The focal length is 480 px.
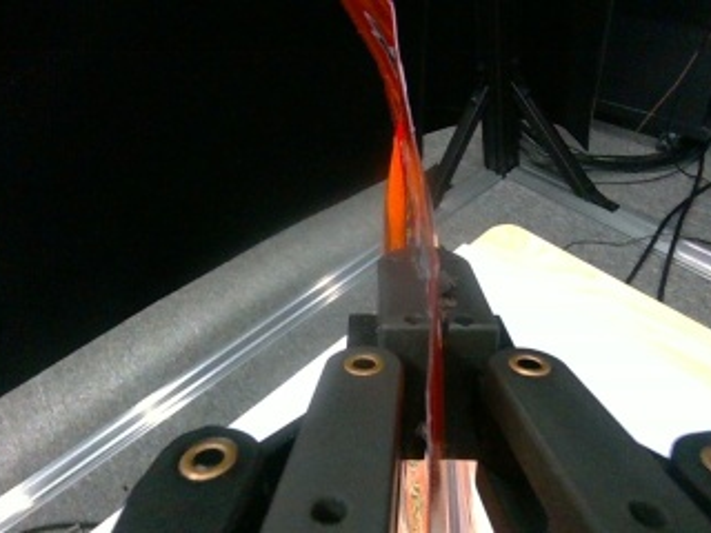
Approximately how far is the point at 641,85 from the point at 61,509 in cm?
177.8

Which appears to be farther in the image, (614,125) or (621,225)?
(614,125)

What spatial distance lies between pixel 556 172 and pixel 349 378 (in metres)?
1.530

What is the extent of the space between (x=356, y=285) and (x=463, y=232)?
339mm

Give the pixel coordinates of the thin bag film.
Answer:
(405, 189)

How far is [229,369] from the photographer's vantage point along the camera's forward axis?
1.267 meters

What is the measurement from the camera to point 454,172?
1.398 metres

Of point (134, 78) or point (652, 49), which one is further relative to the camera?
point (652, 49)

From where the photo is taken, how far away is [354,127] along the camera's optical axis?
1.274 metres

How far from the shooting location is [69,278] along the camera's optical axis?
1.098m

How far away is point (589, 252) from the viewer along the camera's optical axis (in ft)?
3.985

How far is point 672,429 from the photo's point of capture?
0.322 meters

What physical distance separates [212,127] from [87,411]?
0.807m

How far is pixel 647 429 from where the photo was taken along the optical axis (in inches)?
12.81

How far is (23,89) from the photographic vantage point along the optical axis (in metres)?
0.857

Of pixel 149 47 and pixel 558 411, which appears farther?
pixel 149 47

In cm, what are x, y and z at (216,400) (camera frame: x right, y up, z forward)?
(-34.5, -33.6, 121.6)

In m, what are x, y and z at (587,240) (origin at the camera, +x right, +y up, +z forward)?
(0.607, 0.067, 1.240)
